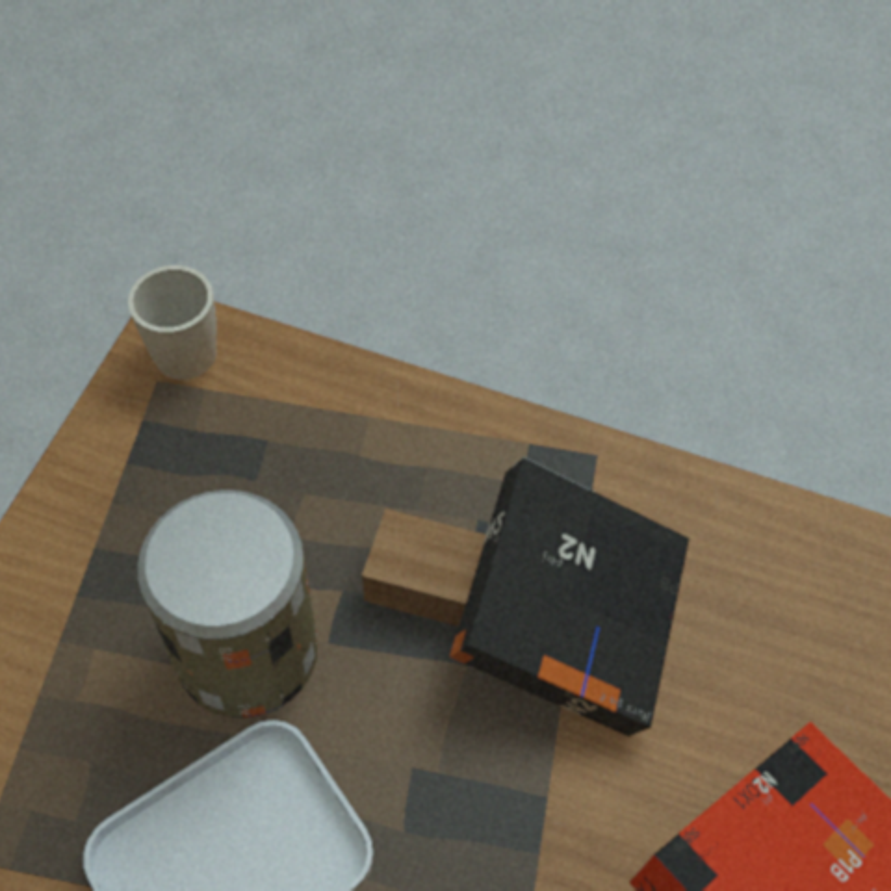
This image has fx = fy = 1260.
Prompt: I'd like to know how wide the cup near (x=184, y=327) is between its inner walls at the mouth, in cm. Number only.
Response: 4.2

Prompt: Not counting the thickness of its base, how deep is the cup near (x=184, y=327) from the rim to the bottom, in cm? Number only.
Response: 4.9

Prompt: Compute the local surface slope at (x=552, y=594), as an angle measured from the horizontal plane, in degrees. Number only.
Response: 23

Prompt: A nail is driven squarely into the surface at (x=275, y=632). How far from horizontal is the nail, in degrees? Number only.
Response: 0

